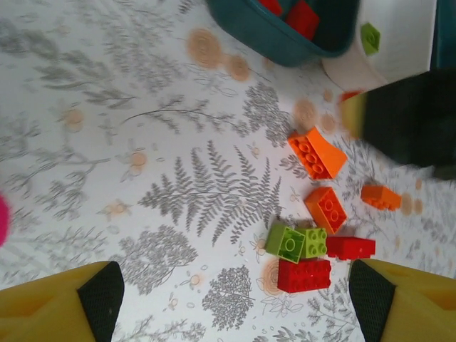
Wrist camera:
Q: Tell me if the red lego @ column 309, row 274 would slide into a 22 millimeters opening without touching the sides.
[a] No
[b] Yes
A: [a] No
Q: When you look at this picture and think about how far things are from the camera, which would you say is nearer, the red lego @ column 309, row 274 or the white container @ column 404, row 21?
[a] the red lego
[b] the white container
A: [a] the red lego
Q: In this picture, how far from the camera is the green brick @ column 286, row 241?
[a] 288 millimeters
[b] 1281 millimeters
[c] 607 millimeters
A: [a] 288 millimeters
